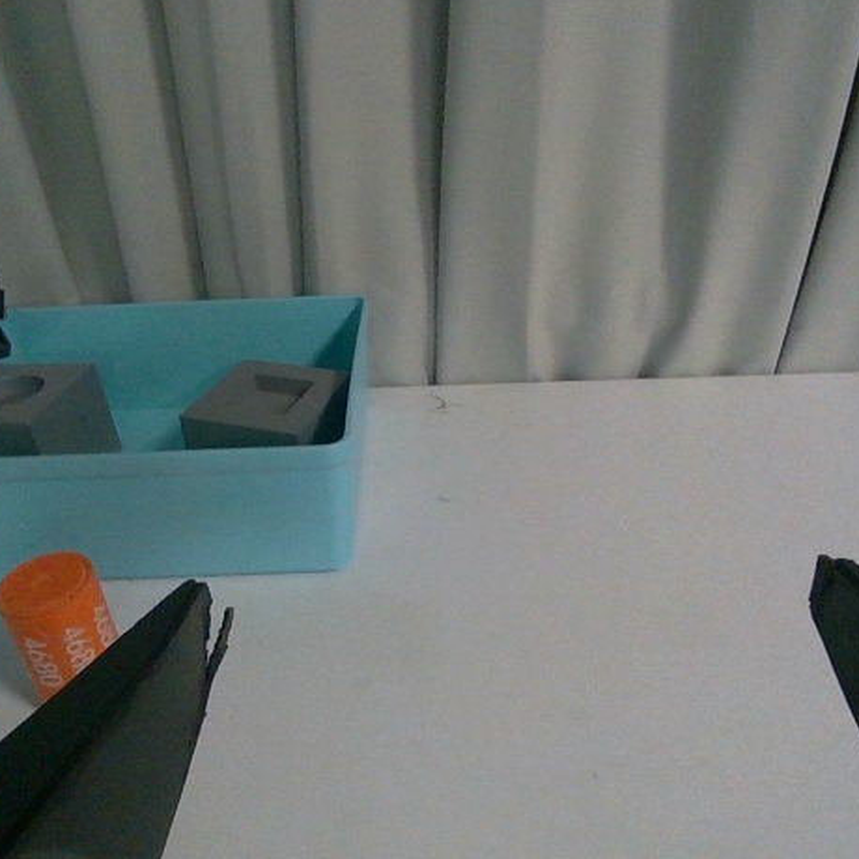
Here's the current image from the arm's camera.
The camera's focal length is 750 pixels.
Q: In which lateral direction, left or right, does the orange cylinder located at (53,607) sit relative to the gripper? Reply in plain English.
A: Measured against the claw, the orange cylinder located at (53,607) lies left.
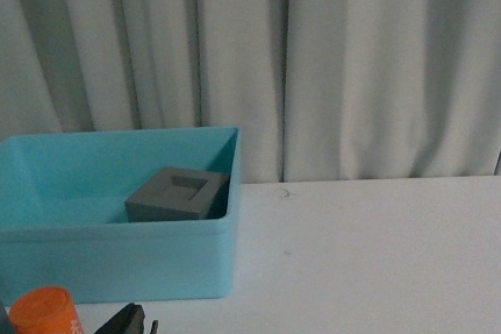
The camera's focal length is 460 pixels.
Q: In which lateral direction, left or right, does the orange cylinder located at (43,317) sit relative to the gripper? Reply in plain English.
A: Measured against the claw, the orange cylinder located at (43,317) lies left.
